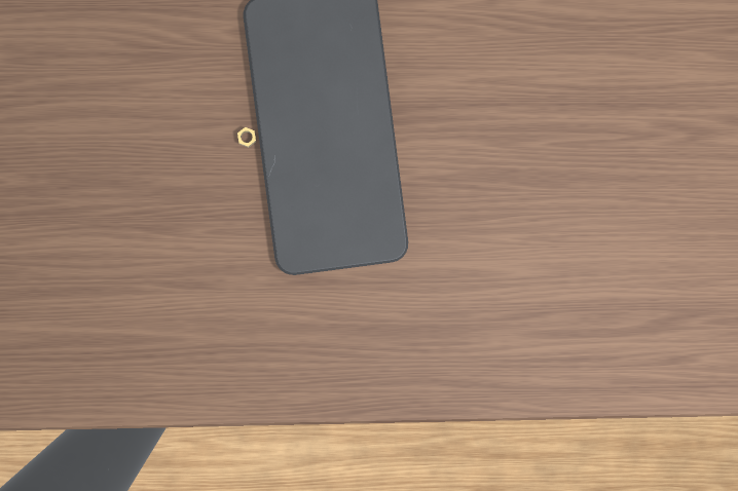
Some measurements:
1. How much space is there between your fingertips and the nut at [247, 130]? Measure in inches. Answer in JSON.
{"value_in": 12.0}
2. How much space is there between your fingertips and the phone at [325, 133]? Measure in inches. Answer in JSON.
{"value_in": 11.8}
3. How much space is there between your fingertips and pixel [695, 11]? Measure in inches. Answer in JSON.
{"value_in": 16.0}
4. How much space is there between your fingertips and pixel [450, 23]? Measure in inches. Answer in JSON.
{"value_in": 13.5}
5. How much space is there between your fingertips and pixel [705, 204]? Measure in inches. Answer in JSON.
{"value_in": 15.0}
